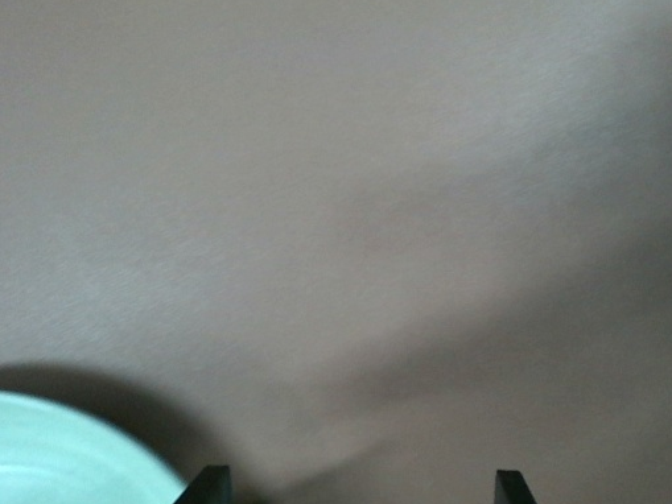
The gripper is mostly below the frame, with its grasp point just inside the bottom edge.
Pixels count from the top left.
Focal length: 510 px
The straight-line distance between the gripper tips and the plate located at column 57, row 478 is 14 cm.
